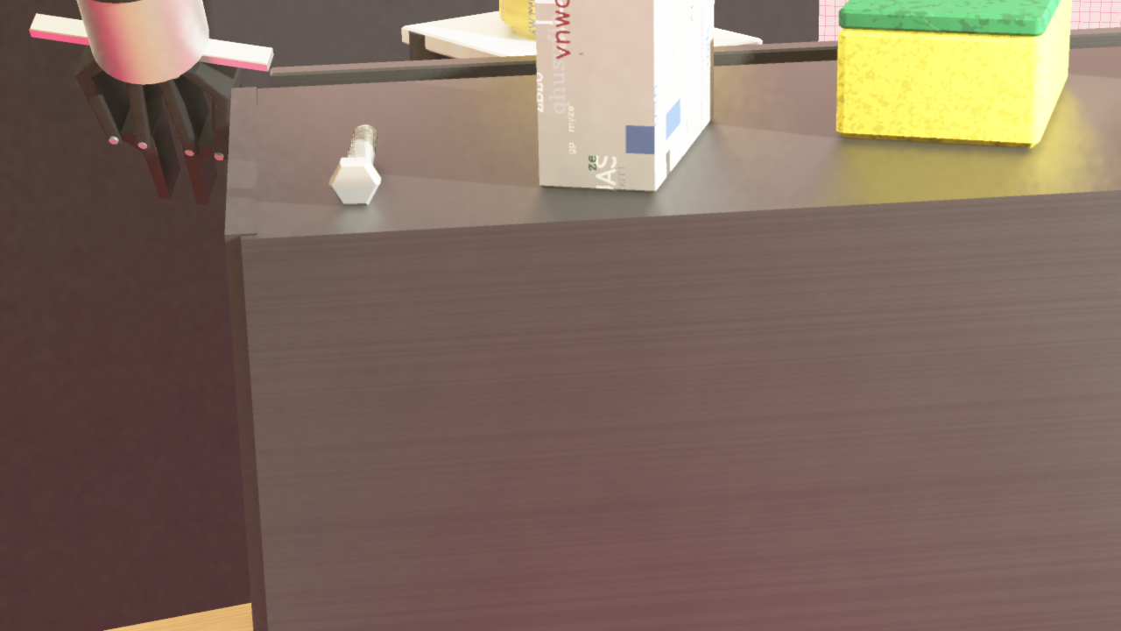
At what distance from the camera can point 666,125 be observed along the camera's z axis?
2.102ft

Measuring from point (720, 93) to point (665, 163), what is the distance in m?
0.11

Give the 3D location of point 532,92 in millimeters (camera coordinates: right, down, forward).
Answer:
(-9, -76, 754)

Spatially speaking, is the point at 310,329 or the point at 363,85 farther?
the point at 363,85

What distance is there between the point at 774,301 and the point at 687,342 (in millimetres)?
27

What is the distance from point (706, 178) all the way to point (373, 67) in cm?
23.4

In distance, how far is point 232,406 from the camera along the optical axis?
4.553 feet

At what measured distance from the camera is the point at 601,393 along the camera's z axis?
2.052ft

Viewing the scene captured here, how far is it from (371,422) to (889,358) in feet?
0.48

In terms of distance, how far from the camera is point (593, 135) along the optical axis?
0.63 m

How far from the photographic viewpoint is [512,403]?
0.62 metres

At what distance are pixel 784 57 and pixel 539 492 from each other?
290 millimetres

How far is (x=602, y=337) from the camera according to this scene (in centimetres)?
62.0

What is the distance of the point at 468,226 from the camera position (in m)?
0.60

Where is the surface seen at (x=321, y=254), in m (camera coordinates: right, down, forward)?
(-0.065, -0.016, 0.602)

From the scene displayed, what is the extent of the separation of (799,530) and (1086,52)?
247 millimetres

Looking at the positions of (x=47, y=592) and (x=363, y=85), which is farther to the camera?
(x=47, y=592)

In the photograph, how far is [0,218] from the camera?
129.8 centimetres

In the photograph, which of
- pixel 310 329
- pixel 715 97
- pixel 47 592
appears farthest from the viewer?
pixel 47 592

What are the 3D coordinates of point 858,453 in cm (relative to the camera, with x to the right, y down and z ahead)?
(8.6, 4.0, 64.2)

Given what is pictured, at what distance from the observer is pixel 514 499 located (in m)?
0.63

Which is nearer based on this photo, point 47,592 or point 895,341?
point 895,341

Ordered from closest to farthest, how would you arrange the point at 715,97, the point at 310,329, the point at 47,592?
the point at 310,329, the point at 715,97, the point at 47,592
